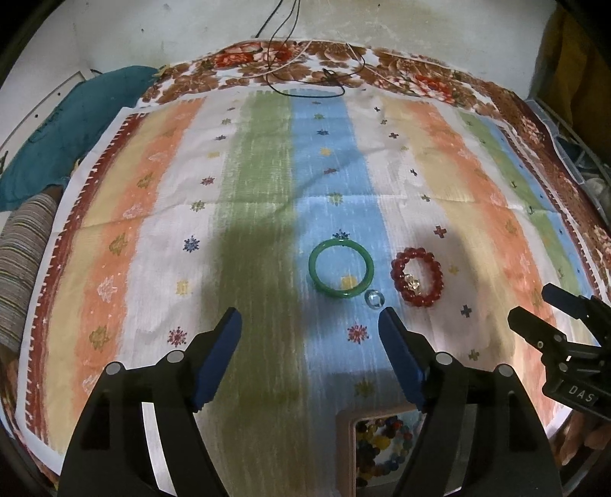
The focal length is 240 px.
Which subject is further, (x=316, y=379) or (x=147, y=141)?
(x=147, y=141)

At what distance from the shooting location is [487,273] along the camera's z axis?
266mm

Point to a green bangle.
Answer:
[341,268]

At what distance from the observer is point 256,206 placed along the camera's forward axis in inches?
11.98

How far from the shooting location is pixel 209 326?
22.0 centimetres

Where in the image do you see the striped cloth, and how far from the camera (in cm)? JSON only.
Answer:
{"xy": [267, 184], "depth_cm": 32.6}

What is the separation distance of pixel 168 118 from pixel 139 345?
51.9 centimetres

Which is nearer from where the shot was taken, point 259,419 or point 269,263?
point 259,419

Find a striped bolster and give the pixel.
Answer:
(23,268)

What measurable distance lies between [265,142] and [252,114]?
0.118 m

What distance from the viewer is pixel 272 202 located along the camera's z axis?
308mm

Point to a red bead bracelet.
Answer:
[417, 276]

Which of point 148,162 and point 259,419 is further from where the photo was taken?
point 148,162

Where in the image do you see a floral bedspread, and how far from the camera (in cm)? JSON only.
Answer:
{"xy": [420, 77], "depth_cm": 57.8}

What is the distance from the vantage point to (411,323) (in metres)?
0.235

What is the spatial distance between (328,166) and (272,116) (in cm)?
19.4

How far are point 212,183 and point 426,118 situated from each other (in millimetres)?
529

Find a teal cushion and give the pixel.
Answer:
[69, 130]

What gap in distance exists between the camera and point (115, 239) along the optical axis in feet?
0.867

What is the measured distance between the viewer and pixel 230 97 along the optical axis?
1.545 ft

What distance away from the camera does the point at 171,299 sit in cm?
23.0

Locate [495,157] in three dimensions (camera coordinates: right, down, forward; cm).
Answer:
(49.3, -25.2, 43.7)

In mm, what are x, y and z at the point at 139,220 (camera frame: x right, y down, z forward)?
(-255, -49, 283)
